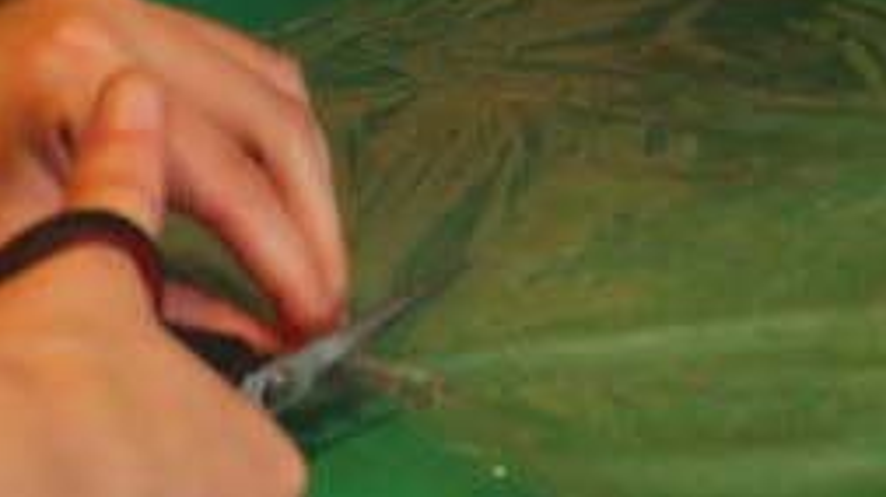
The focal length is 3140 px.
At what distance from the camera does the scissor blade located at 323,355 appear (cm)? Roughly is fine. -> 86 centimeters
